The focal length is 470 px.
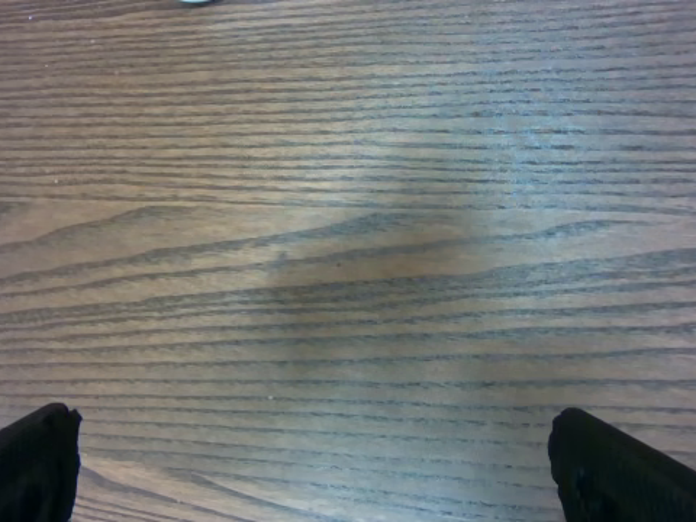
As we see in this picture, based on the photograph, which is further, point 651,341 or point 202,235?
point 202,235

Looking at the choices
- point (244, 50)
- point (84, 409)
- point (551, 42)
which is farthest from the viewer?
point (84, 409)

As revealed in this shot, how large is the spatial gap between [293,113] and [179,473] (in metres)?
0.165

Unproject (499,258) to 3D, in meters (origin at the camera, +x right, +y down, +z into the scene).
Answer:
(0.055, -0.001, 0.174)

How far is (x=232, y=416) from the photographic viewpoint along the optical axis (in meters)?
0.200

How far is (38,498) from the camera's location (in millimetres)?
80

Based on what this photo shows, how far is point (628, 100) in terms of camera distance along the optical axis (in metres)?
0.162

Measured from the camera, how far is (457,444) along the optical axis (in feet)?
0.599

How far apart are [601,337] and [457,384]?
5.3 centimetres

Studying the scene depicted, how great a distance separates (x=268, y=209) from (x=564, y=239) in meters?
0.111

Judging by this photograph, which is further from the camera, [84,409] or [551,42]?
[84,409]

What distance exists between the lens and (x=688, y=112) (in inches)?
6.25

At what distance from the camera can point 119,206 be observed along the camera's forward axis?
202mm

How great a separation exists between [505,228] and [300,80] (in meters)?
0.096

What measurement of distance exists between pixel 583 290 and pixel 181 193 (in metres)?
0.161

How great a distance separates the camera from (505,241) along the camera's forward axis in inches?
6.81

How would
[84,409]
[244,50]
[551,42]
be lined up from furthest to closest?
[84,409], [244,50], [551,42]

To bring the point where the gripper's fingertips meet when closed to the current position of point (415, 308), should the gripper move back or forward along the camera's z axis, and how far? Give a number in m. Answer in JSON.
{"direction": "forward", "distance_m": 0.087}

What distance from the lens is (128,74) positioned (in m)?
0.196

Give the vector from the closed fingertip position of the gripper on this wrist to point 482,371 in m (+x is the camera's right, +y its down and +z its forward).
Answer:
(0.055, 0.007, 0.084)

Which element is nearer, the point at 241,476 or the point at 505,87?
the point at 505,87

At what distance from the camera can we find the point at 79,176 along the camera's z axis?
8.07 inches

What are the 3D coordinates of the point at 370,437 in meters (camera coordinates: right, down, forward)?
(0.009, 0.071, 0.189)

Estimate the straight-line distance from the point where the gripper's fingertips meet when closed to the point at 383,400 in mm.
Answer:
96

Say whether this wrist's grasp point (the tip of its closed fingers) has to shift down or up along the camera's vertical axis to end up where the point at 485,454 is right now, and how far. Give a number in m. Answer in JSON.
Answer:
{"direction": "down", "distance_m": 0.039}

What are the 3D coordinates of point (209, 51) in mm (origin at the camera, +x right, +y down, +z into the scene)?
(-57, -86, 188)

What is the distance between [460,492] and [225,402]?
0.334 ft
